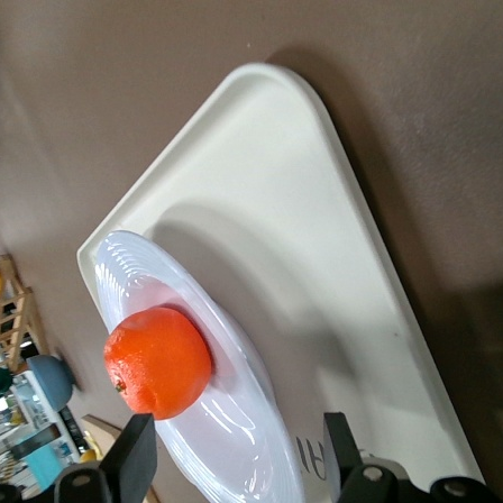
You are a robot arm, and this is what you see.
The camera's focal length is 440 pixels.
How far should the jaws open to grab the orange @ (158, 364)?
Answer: 6.4 centimetres
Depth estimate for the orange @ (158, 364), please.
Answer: 26.9 centimetres
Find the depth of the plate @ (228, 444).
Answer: 30.8 centimetres
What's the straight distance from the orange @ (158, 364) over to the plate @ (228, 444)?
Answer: 8.6 centimetres
